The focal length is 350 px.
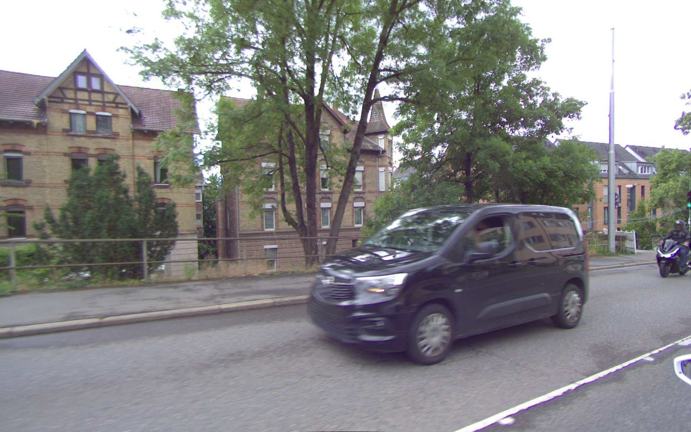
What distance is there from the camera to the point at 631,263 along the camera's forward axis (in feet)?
43.9

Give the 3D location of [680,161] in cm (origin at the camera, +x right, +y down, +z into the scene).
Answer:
(2764, -458, 2950)

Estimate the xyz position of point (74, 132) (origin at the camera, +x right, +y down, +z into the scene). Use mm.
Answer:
(-17839, -5379, 23129)

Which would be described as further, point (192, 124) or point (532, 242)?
point (192, 124)

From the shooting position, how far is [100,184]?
774 centimetres

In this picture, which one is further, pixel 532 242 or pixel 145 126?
pixel 145 126

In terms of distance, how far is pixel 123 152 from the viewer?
80.0 ft

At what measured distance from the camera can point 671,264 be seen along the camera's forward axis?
10973 mm

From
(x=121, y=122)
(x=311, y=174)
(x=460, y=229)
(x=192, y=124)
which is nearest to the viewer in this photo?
(x=460, y=229)

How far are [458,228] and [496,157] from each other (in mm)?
9399

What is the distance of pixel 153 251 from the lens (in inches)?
342

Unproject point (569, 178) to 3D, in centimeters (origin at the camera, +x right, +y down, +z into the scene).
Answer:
(1019, -178, 1629)

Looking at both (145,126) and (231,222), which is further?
(231,222)

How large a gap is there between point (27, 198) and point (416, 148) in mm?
24087

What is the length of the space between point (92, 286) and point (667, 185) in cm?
3595

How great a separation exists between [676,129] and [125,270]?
132ft

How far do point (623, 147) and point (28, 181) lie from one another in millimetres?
75145

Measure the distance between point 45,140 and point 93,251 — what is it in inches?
834

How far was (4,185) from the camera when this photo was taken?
2175 cm

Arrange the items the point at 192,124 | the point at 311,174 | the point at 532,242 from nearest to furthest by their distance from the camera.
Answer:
1. the point at 532,242
2. the point at 192,124
3. the point at 311,174

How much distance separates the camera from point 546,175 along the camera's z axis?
1592 cm

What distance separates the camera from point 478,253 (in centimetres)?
430

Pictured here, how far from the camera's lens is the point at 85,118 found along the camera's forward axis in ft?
76.6
